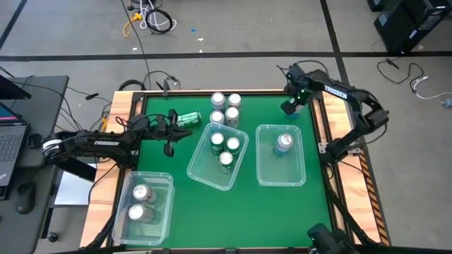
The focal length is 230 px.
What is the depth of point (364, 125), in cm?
69.1
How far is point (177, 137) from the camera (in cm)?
89.7
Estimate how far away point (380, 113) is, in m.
0.682
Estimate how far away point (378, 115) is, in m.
0.680
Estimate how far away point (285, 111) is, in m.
0.986
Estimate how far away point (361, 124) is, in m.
0.697
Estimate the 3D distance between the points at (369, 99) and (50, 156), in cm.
99.8
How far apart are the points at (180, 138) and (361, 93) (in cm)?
65.4
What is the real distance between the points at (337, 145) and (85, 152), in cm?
93.2
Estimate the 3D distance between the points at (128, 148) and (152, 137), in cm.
9.9
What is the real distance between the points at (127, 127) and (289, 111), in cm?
65.2
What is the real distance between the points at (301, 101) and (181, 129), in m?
0.525
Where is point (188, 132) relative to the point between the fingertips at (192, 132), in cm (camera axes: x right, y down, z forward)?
-1.6, 0.0, -0.7
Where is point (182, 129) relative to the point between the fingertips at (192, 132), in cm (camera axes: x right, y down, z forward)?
-3.8, -1.1, -0.4
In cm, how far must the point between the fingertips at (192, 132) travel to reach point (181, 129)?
4.5
